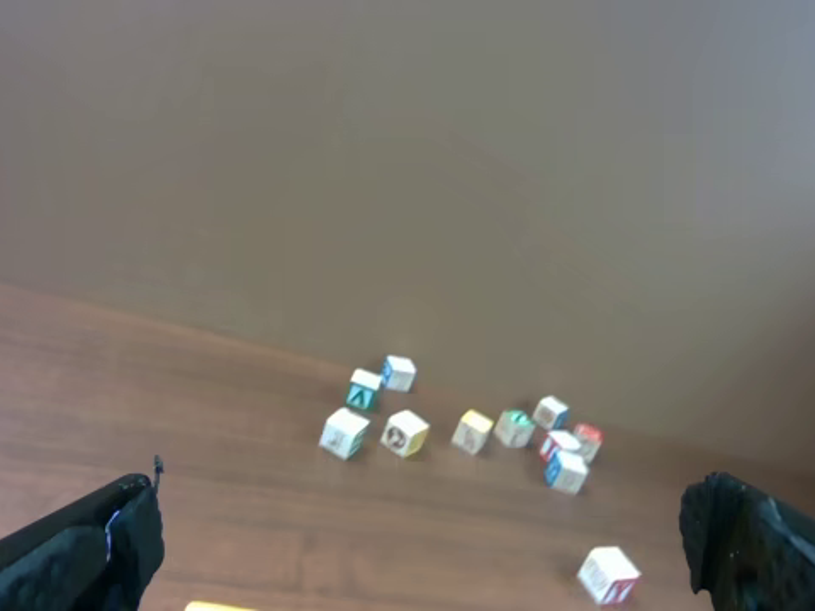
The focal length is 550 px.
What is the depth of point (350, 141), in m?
0.564
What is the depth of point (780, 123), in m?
0.641
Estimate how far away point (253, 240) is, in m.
0.588
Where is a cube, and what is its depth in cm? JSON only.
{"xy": [406, 426], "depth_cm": 52.9}
